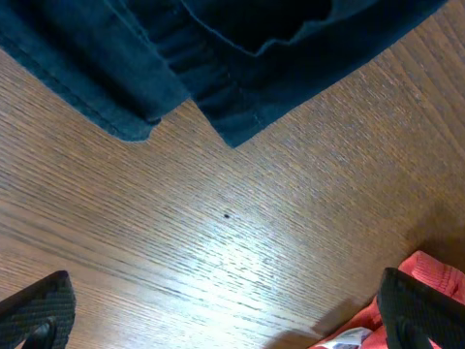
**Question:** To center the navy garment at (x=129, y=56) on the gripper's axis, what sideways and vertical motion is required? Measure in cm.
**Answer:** left 2.8 centimetres and up 6.3 centimetres

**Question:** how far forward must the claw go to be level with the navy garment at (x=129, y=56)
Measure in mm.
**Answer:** approx. 25 millimetres

